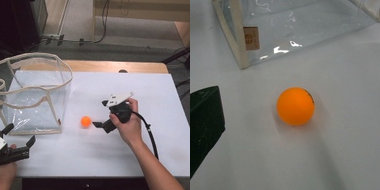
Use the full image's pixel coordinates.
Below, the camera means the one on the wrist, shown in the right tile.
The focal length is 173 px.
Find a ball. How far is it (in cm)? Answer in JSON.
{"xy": [295, 105], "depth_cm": 16.7}
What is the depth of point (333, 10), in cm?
32.0
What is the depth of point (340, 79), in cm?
22.8
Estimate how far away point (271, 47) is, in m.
0.270
